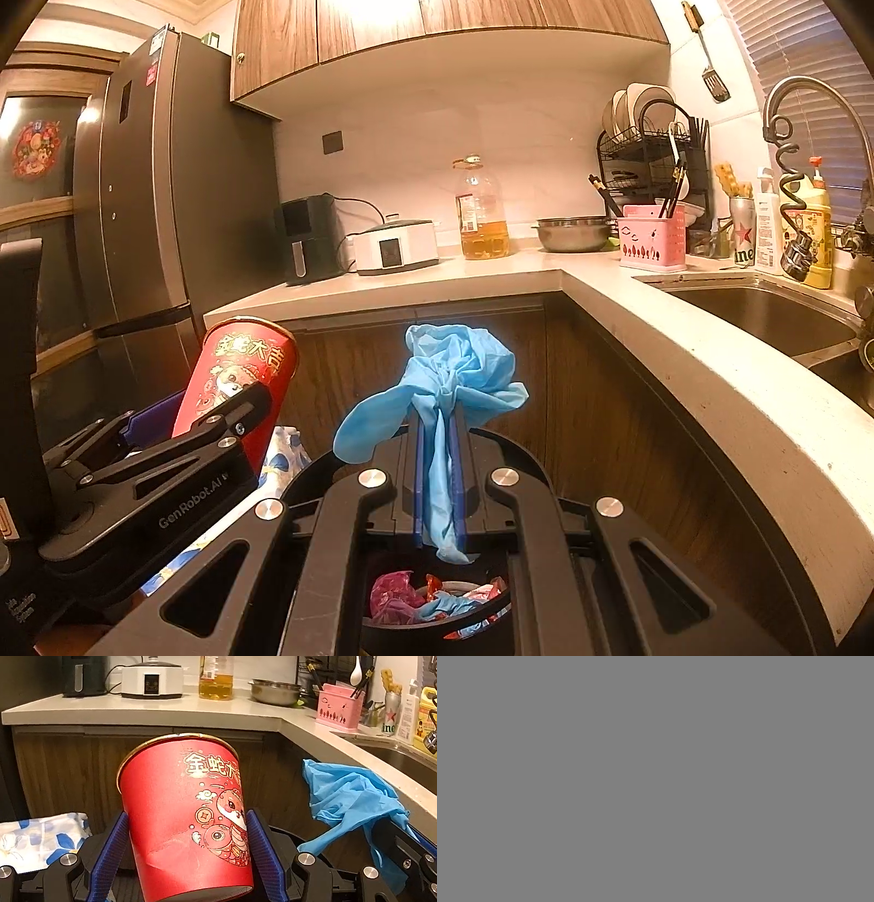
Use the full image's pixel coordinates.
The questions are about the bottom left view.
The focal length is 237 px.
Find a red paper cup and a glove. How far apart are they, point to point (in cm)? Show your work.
Red paper cup: pixel (186, 823), depth ~ 9.9 cm
Glove: pixel (345, 796), depth ~ 13.6 cm
Difference across the image ~ 11.0 cm
Depth difference = 13.6 - 9.9 = 3.7 cm
Distance = sqrt(difference across the image**2 + depth difference**2) = sqrt(11.0**2 + 3.7**2) = 11.6 cm
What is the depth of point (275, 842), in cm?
8.6
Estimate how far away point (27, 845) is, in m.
0.32
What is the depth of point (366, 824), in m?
0.11
